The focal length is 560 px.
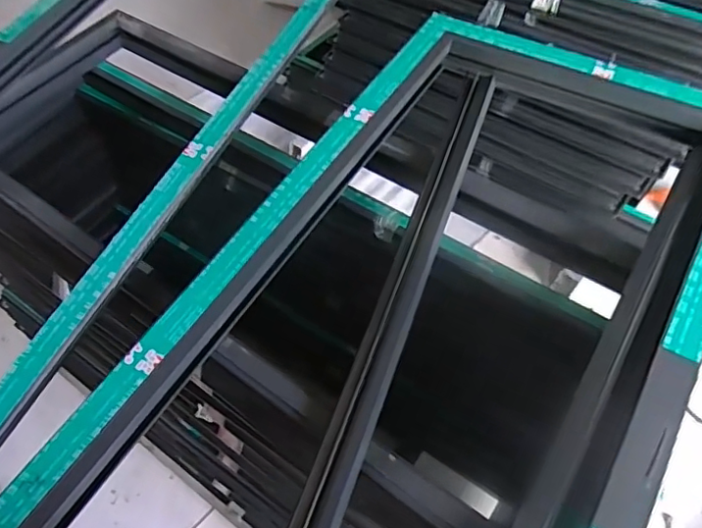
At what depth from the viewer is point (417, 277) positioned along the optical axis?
831 millimetres

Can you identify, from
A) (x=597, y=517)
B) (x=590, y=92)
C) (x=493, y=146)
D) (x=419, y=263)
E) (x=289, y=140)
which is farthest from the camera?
(x=289, y=140)

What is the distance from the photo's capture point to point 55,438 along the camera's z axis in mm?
590

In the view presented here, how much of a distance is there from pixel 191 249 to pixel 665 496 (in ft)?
4.47

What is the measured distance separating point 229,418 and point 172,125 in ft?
2.84

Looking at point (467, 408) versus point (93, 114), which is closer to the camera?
point (93, 114)

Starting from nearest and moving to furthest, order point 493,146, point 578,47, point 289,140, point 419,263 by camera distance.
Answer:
point 419,263 < point 578,47 < point 493,146 < point 289,140

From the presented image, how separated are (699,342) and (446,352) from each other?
2.485 ft

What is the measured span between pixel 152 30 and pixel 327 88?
788 mm

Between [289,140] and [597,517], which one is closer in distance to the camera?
[597,517]

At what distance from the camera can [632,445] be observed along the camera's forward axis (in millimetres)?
671

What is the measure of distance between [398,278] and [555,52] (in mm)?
572

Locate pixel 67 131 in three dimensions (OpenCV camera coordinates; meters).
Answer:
(-0.707, -0.330, 1.307)

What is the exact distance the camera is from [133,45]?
126.0 cm

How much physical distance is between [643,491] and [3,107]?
1.29m

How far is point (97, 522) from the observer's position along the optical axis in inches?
51.00

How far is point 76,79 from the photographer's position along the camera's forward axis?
127.7 centimetres

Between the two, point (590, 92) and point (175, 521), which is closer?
point (590, 92)

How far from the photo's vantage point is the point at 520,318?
4.806ft

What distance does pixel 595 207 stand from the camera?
1728 millimetres

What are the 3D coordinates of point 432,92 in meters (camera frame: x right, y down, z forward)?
(0.145, -0.333, 1.200)

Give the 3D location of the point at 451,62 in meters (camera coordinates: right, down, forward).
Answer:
(0.173, -0.376, 1.161)

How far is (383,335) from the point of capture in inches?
30.60
